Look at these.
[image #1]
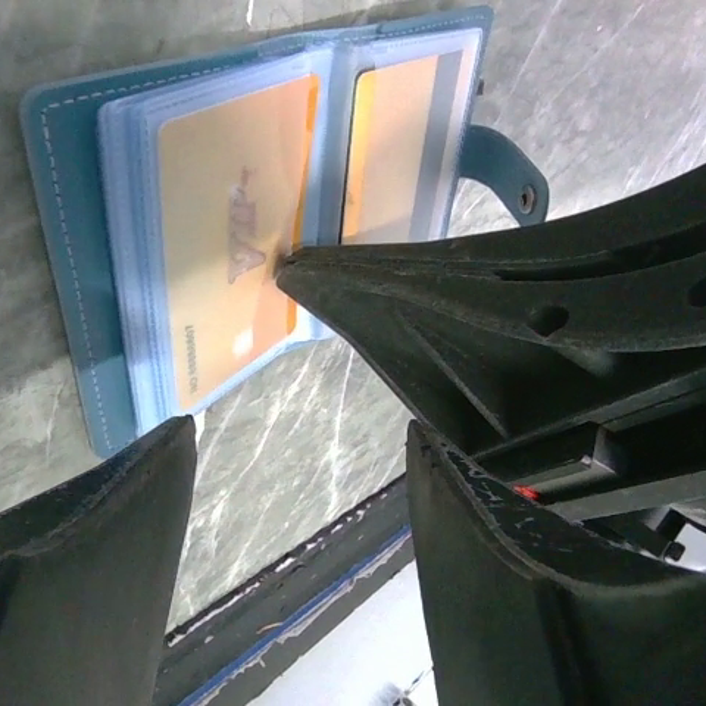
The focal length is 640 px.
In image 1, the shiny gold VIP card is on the left.
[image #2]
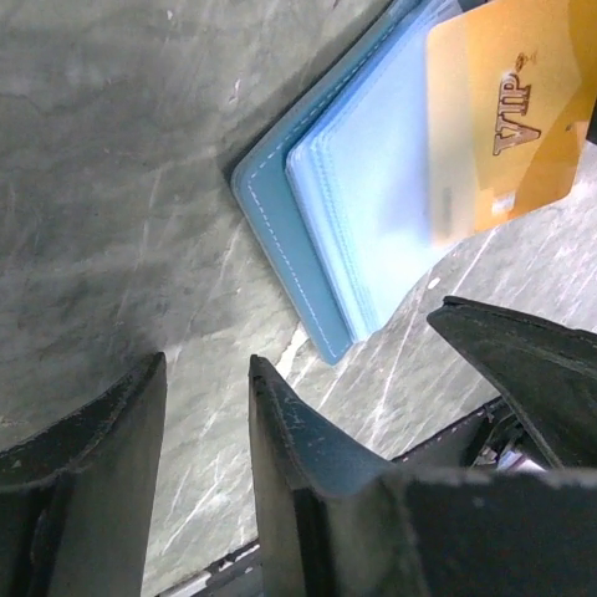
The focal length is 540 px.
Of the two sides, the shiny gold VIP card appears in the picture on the right.
